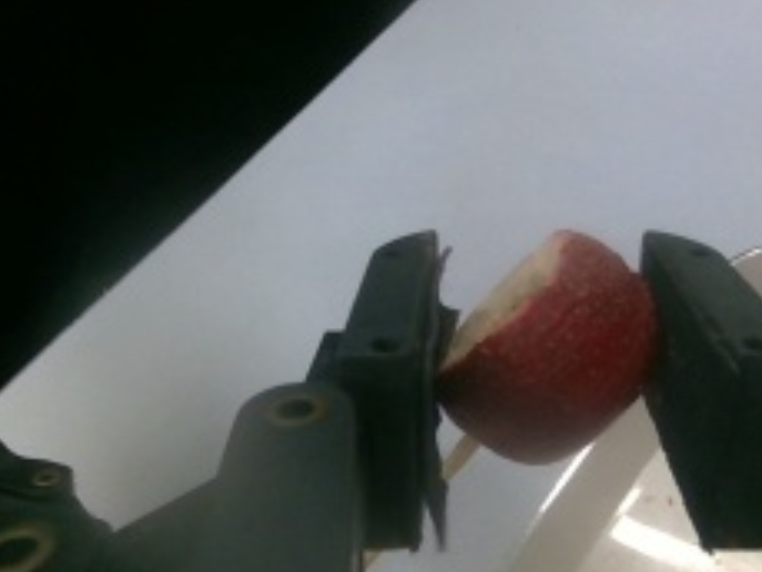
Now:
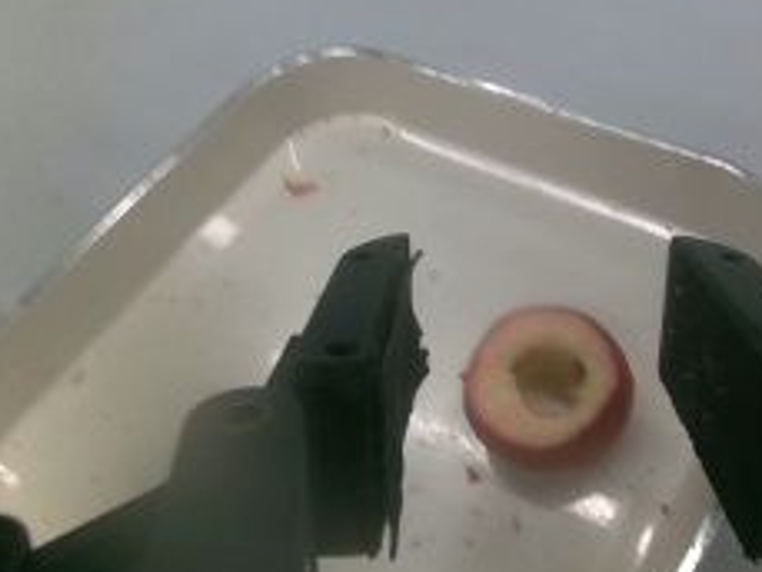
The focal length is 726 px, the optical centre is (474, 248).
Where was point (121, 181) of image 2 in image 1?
hidden
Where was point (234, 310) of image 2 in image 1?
hidden
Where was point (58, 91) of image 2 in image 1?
[477, 280]
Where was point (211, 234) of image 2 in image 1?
hidden
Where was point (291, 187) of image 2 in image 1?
hidden
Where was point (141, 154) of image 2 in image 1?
hidden
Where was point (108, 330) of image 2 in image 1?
[605, 530]
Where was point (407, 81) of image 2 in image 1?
out of view
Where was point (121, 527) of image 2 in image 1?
on the gripper
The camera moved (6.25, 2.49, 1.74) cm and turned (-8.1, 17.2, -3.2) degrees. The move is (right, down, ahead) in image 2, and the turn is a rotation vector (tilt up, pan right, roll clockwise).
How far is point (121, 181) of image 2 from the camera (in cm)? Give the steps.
Same point in image 1: hidden, so can't triangulate
Depth by eye ≈ 21.2 cm
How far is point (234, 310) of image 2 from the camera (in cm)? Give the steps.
Same point in image 1: hidden, so can't triangulate
Depth by eye ≈ 17.1 cm
